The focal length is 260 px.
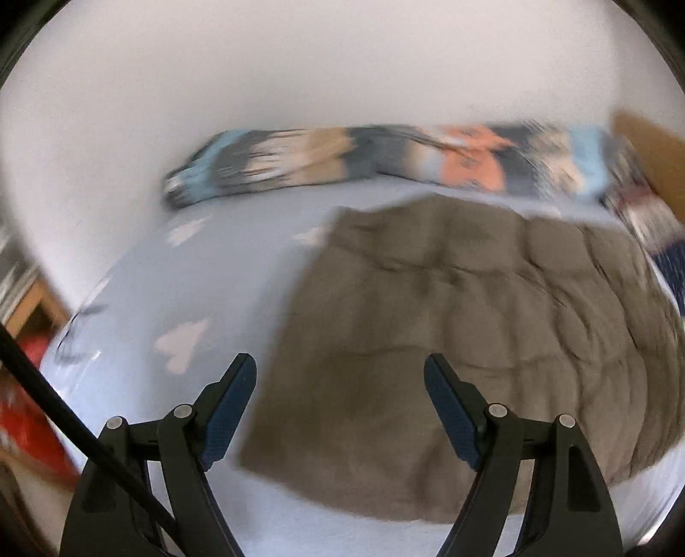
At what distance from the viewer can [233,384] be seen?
0.276 ft

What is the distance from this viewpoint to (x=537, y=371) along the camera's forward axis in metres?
0.125

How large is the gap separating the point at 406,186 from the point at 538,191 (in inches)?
15.19

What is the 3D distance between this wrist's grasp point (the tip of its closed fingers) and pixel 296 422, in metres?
0.054

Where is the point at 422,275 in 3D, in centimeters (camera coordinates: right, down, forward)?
(6.8, -0.9, 21.2)

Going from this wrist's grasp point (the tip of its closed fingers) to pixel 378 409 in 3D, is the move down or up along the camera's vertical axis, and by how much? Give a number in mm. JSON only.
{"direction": "down", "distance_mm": 37}

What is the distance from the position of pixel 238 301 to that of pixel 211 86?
3.686 feet

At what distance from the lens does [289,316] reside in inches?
7.93

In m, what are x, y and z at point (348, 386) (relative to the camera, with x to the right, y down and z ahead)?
(0.005, 0.061, 0.154)

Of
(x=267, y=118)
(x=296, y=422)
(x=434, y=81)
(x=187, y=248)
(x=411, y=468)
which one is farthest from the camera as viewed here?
(x=267, y=118)

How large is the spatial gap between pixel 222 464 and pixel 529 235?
0.370 metres

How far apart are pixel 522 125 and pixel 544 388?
2.906 ft

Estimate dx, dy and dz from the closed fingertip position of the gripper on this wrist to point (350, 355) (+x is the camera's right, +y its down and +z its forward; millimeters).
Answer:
(7, 11, 38)

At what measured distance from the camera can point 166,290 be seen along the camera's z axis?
0.417m

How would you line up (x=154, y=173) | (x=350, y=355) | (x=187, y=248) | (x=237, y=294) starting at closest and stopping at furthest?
(x=350, y=355)
(x=237, y=294)
(x=187, y=248)
(x=154, y=173)

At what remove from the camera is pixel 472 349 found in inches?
6.01

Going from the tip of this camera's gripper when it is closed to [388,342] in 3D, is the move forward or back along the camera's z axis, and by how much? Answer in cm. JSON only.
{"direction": "forward", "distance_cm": 4.1}

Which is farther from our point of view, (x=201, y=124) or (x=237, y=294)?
(x=201, y=124)

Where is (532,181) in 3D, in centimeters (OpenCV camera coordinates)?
(51.2, -27.9, 52.4)

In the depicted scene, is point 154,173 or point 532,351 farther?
point 154,173

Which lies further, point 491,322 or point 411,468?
point 491,322

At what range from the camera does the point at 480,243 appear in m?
0.211

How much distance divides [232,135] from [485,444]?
115.2 centimetres

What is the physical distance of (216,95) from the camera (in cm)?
88.1

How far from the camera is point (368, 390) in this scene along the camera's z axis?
0.150m

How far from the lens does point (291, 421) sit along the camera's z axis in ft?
0.464

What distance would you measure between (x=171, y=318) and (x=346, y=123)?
1029mm
